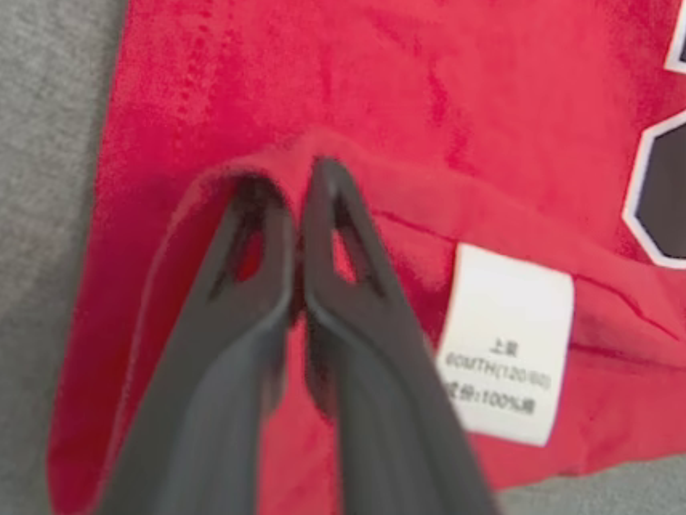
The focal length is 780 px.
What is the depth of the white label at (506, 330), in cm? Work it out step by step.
Real size ≈ 3.2 cm
Opposite edges: (487, 435), (520, 260)
Apparent size = √((520 − 487)² + (435 − 260)²) = 178 px
Distance = focal length × real size ÷ apparent size = 780 × 3.2 ÷ 178 = 14.0 cm
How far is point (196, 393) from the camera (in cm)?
6.8
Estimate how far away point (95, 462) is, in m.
0.123
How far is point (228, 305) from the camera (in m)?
0.080
